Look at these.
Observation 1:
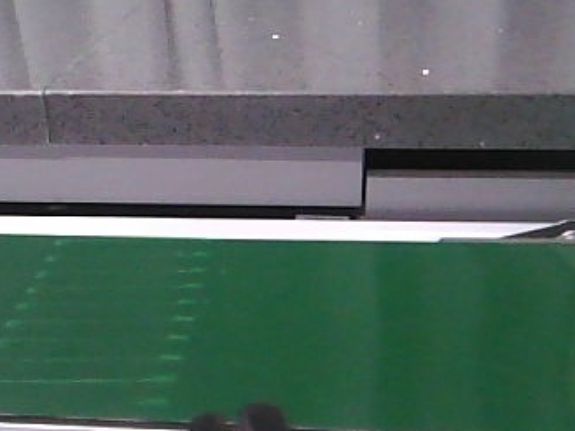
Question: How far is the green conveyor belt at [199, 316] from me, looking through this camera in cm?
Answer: 36.4

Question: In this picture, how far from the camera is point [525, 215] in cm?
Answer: 60.1

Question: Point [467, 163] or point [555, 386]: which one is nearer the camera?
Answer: point [555, 386]

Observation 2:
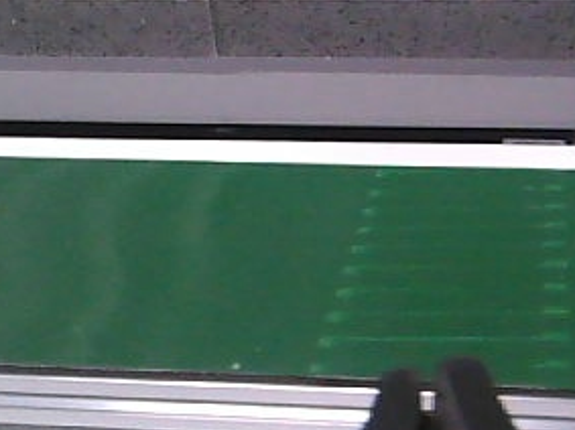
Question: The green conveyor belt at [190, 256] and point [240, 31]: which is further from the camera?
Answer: point [240, 31]

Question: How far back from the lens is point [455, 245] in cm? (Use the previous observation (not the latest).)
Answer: 41.9

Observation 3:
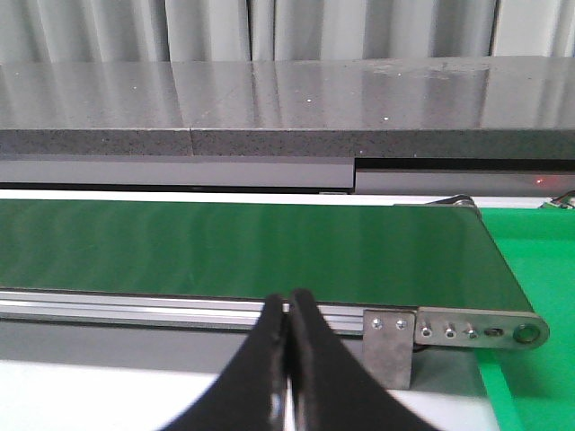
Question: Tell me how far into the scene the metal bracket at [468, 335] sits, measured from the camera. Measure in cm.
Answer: 28.0

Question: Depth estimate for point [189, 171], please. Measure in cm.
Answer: 62.3

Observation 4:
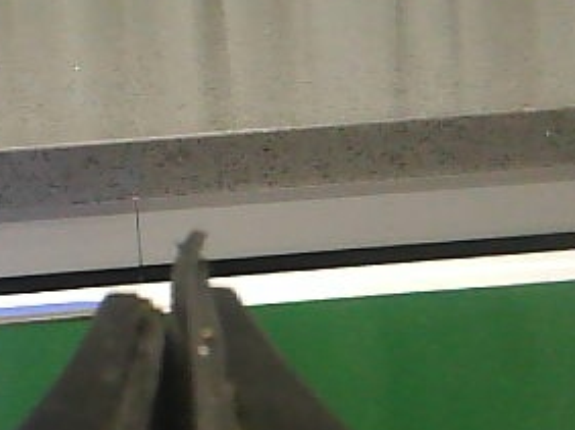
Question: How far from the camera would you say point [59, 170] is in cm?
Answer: 57.5

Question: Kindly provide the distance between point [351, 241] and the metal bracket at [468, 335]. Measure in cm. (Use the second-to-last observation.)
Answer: 11.8

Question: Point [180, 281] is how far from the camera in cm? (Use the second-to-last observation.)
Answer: 32.5

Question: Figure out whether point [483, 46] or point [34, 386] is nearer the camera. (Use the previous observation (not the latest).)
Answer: point [34, 386]

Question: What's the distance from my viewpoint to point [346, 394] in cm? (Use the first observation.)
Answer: 31.2

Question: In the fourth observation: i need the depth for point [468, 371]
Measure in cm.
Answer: 39.9

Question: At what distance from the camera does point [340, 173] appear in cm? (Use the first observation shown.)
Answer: 59.8

